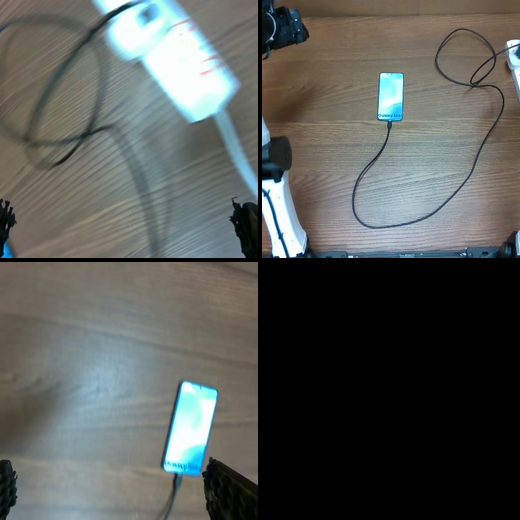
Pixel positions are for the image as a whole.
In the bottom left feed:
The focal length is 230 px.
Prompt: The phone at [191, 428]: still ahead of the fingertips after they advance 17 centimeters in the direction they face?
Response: yes

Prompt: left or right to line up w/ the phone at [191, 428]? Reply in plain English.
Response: From the hand's current position, the phone at [191, 428] is to the right.

